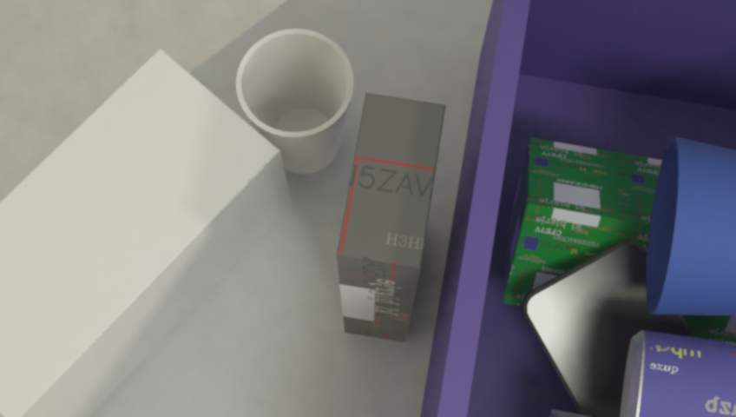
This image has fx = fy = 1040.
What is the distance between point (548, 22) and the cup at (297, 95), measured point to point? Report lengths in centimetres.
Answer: 16.7 cm
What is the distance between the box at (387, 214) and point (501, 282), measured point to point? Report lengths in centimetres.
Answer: 20.2 cm
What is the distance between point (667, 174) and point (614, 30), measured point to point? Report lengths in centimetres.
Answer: 11.4 cm
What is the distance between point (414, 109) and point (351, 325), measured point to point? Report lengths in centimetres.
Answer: 18.1 cm
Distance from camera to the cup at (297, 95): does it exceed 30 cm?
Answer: yep
